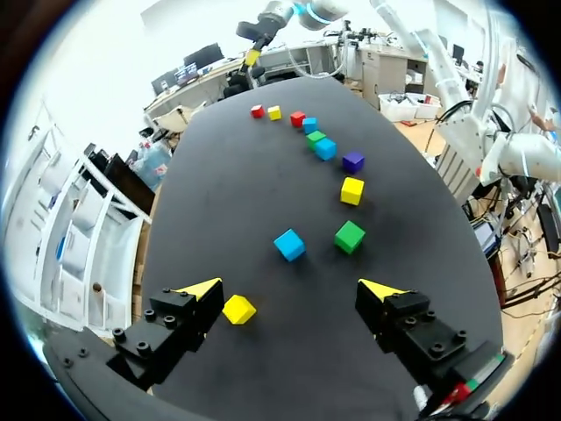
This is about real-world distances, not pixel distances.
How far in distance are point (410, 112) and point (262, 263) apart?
2.214m

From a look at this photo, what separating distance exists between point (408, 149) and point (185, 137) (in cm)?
74.6

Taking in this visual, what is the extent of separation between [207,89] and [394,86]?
264.9 cm

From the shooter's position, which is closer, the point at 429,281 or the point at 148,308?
the point at 429,281

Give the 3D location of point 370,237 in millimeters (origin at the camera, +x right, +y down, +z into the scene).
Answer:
(126, 35, 267)

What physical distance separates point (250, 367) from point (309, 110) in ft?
2.058

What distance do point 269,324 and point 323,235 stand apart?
0.522ft

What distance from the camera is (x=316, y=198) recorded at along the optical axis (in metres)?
0.323

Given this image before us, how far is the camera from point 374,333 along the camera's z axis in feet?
0.242

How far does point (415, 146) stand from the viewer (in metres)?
1.361

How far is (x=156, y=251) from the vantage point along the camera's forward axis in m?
0.335

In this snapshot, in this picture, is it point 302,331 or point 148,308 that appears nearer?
point 302,331

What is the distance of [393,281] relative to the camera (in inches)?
8.76

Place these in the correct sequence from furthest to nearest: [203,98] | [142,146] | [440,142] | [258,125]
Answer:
[203,98] > [142,146] > [440,142] > [258,125]

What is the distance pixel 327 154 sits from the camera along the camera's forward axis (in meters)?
0.356

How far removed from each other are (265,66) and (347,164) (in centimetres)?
288.6

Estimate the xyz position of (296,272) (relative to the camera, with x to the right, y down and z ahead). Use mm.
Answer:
(11, 85, 263)

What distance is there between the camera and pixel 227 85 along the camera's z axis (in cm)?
224.9

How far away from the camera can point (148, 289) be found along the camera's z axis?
28.7 centimetres

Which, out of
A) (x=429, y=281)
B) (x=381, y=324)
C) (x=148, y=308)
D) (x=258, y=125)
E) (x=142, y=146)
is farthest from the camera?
(x=142, y=146)

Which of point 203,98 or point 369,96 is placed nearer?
point 369,96

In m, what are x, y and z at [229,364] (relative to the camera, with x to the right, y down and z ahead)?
(-0.091, 0.226, 0.199)

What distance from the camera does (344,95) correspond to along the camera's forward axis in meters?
0.531
